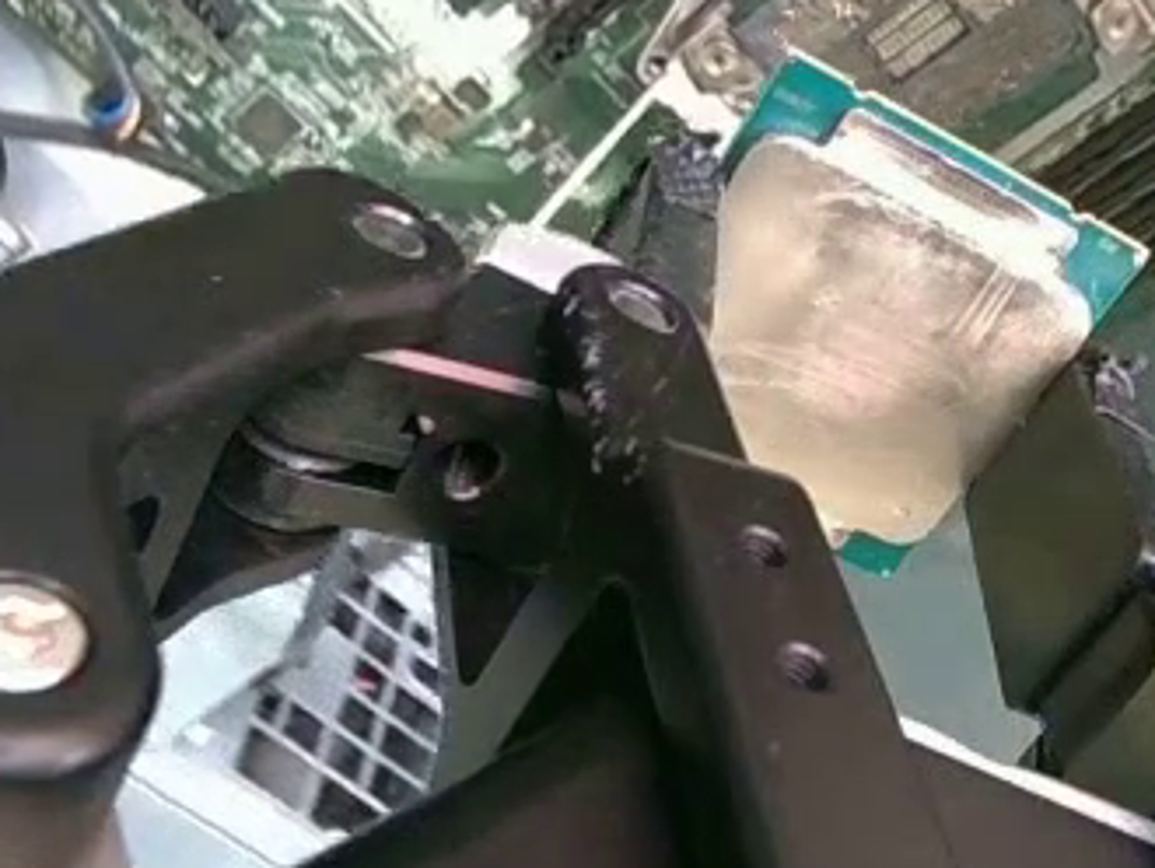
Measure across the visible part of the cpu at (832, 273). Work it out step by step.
True size ≈ 4.1 cm
Opposite edges: (722, 186), (1016, 419)
Size in pixels = √((1016 - 722)² + (419 - 186)²) = 375 px
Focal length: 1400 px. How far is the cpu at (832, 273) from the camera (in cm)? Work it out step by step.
Depth = focal length × true size / size in pixels = 1400 × 4.1 / 375 = 15.3 cm
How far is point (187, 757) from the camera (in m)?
0.30
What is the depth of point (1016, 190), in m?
0.14
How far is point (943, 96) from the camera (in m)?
0.30
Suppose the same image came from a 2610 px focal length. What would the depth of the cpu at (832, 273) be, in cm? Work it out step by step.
Depth = focal length × true size / size in pixels = 2610 × 4.1 / 375 = 28.5 cm
